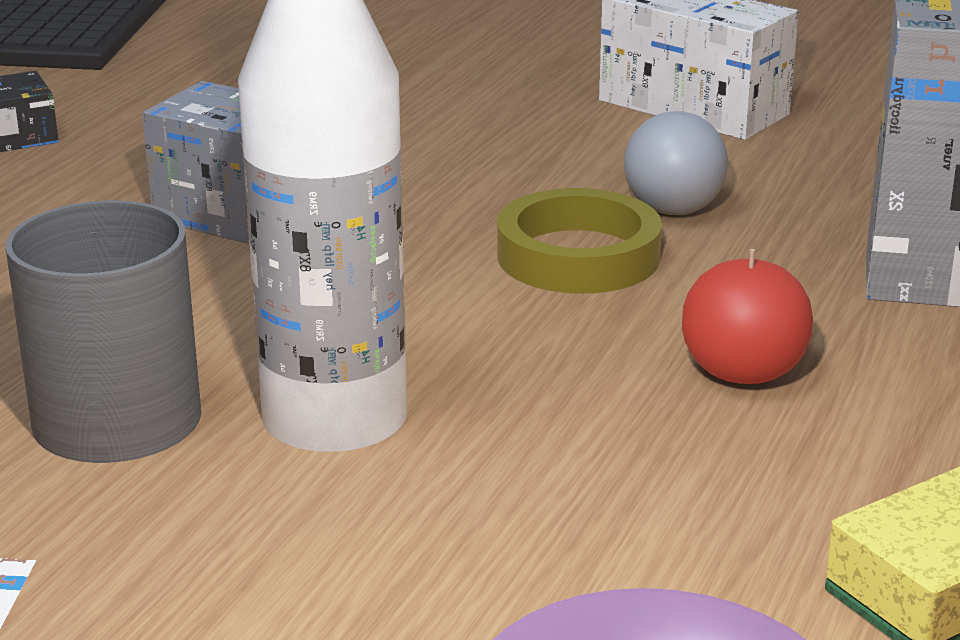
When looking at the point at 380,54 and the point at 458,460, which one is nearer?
the point at 380,54

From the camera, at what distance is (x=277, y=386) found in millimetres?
876

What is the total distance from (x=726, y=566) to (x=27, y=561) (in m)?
0.32

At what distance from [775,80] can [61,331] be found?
61.1cm

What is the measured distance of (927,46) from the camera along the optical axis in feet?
3.12

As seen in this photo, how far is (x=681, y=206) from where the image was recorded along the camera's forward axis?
1.11m

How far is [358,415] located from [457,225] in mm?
271

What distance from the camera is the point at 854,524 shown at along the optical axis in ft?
2.49

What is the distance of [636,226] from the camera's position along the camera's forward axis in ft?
3.55

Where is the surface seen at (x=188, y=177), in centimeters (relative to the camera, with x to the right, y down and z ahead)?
(-18.3, -8.9, 109.7)

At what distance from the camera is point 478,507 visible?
0.84 metres

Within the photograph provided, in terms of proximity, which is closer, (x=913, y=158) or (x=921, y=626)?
(x=921, y=626)

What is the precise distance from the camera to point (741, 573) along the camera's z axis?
2.598 ft

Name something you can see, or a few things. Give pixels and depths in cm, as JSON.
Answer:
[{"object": "ball", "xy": [676, 163], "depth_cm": 109.1}, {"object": "box", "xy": [700, 60], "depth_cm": 124.4}]

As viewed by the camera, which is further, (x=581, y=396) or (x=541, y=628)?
(x=581, y=396)

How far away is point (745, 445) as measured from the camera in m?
0.89

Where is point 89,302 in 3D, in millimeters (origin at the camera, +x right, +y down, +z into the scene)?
(-186, -8, 832)

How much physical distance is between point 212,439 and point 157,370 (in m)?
0.05
